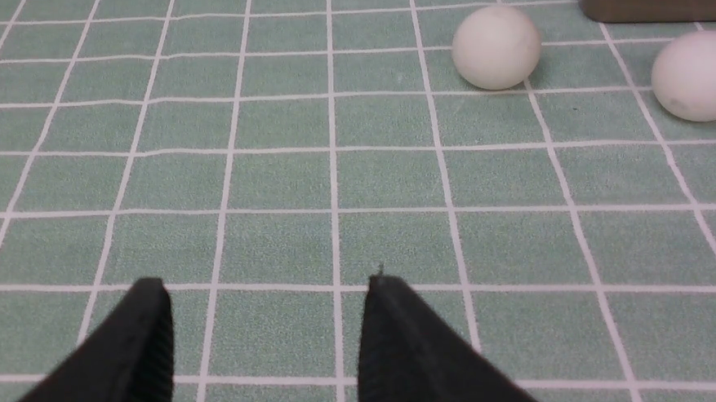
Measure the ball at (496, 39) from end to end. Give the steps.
Real size: about 4.1 cm
Opposite edges: (496, 5), (496, 90)
Apparent size = 90 - 5 = 85 px
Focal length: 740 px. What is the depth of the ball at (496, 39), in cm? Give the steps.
Depth = focal length * real size / apparent size = 740 * 4.1 / 85 = 35.7 cm
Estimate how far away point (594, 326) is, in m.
0.266
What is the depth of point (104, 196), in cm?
33.4
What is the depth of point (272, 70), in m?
0.394
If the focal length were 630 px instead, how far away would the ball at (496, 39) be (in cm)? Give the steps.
Depth = focal length * real size / apparent size = 630 * 4.1 / 85 = 30.4 cm
